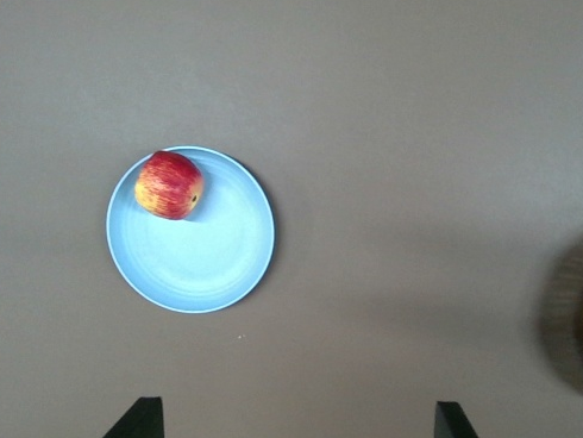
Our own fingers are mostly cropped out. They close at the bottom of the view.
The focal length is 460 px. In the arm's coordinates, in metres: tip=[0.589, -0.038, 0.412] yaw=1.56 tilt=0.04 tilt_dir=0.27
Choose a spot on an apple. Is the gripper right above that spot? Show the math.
Apple: pixel (170, 182)
Spot straight below the gripper: (316, 261)
Gap right in the image ~ -0.153 m
Gap up in the image ~ 0.099 m
Image right, in the arm's axes = (cos(yaw), sin(yaw)) = (cos(1.56), sin(1.56)) = (0.011, 1.000)
Image up, in the arm's axes = (-sin(yaw), cos(yaw)) = (-1.000, 0.011)
Move = gap right * image right + gap up * image up = -0.153 * (0.011, 1.000) + 0.099 * (-1.000, 0.011) = (-0.101, -0.152) m
Goal = tip + move = (0.589, -0.038) + (-0.101, -0.152) = (0.488, -0.190) m
Length of the move = sqrt((-0.101)**2 + (-0.152)**2) = 0.182 m
Lined up (within 0.02 m)? 0.182 >= 0.02, so no
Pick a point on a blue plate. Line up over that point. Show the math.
Blue plate: pixel (196, 263)
Spot straight below the gripper: (316, 261)
Gap right in the image ~ -0.149 m
Gap up in the image ~ 0.001 m
Image right, in the arm's axes = (cos(yaw), sin(yaw)) = (cos(1.56), sin(1.56)) = (0.011, 1.000)
Image up, in the arm's axes = (-sin(yaw), cos(yaw)) = (-1.000, 0.011)
Move = gap right * image right + gap up * image up = -0.149 * (0.011, 1.000) + 0.001 * (-1.000, 0.011) = (-0.003, -0.149) m
Goal = tip + move = (0.589, -0.038) + (-0.003, -0.149) = (0.586, -0.187) m
Length of the move = sqrt((-0.003)**2 + (-0.149)**2) = 0.149 m
Lined up before moving (within 0.02 m)? 0.149 >= 0.02, so no
